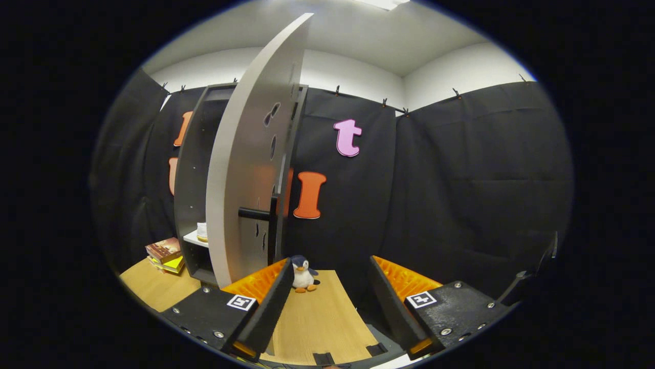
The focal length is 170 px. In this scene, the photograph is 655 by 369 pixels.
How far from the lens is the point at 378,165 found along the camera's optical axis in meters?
1.045

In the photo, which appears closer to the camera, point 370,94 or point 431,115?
point 431,115

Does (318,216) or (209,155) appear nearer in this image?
(209,155)

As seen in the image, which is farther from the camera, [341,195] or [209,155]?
[341,195]

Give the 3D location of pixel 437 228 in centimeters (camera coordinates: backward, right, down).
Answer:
(-76.3, 57.0, 23.1)

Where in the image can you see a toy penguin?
(304, 274)

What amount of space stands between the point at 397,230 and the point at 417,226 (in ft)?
0.530

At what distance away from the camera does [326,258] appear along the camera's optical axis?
974 millimetres

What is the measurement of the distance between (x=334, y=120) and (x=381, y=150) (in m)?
0.384

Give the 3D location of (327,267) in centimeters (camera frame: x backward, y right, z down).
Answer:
(-97.6, -3.1, 55.9)

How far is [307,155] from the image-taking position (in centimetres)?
91.9

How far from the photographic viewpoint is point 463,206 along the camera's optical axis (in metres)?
0.650

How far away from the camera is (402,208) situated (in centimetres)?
101.2

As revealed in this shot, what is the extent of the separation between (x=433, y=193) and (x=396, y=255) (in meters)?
0.515

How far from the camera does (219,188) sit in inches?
3.84

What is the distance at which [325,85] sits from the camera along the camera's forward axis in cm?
125.2

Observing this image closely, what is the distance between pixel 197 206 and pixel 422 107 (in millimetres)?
1447

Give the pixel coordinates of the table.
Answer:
(317, 317)

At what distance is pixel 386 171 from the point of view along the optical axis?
1.059 metres
